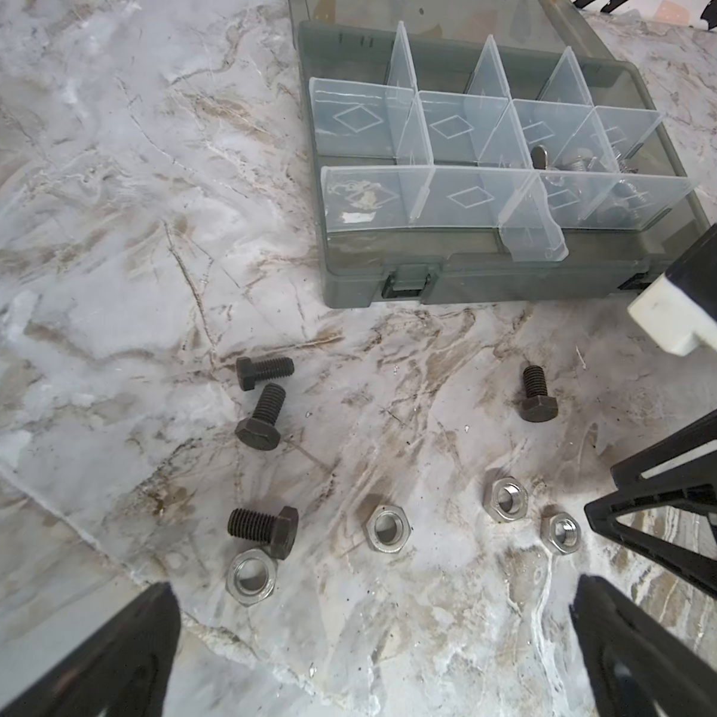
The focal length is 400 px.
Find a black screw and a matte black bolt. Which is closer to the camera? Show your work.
Black screw: at (252, 371), depth ≈ 23.0 cm
Matte black bolt: at (256, 526), depth ≈ 20.8 cm
Comparison: 20.8 < 23.0
Answer: matte black bolt
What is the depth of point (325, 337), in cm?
26.5
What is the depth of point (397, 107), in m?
0.283
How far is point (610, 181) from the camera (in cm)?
29.0
